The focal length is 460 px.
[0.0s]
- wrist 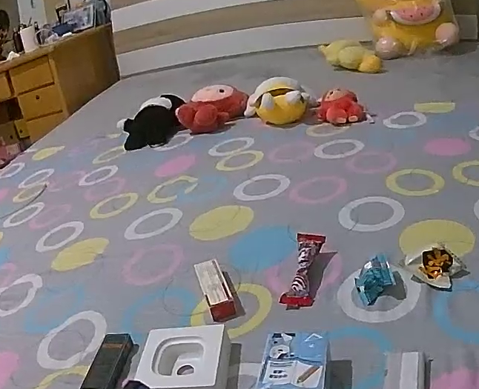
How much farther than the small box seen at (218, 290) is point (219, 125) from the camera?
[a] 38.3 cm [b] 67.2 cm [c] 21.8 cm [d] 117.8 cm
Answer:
b
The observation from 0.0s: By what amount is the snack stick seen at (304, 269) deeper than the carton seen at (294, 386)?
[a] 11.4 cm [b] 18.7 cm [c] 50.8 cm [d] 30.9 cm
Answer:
b
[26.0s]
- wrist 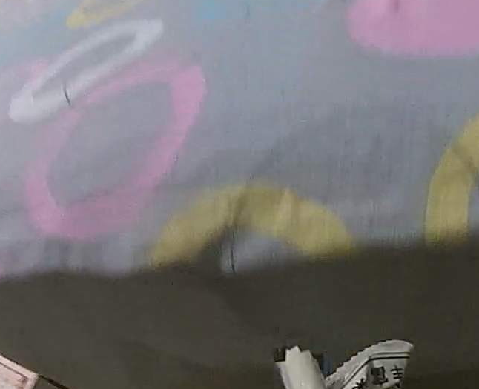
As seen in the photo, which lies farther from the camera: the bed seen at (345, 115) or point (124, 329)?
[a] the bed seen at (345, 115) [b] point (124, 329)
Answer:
b
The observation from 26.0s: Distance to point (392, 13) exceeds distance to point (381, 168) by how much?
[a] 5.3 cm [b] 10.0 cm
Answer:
a
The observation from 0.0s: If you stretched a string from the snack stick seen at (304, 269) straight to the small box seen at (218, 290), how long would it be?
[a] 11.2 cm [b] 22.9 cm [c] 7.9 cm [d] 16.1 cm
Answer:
a
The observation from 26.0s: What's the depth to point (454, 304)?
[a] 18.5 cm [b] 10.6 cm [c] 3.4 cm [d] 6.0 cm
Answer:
a
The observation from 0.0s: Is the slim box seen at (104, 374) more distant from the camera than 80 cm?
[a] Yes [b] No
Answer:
b
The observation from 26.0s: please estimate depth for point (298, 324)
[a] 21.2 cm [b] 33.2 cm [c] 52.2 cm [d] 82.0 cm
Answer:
a
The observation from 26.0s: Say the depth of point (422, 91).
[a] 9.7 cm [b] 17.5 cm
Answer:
b
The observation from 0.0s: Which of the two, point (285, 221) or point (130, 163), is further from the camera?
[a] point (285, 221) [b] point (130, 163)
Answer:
b
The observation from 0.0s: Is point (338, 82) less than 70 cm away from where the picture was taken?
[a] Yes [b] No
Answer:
b
